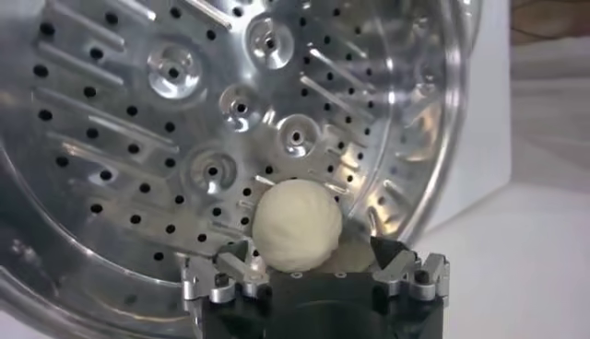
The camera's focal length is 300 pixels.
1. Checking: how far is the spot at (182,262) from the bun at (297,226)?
Roughly 9.3 cm.
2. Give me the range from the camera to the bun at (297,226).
Roughly 21.8 cm.
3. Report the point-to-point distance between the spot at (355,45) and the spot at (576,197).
Roughly 59.0 cm.
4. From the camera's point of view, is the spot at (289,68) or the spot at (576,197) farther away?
The spot at (576,197).
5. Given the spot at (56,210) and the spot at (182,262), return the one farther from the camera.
The spot at (182,262).
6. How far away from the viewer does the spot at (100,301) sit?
Roughly 17.6 cm.
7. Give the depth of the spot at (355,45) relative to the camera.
Roughly 25.5 cm.
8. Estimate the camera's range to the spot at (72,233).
Roughly 19.3 cm.
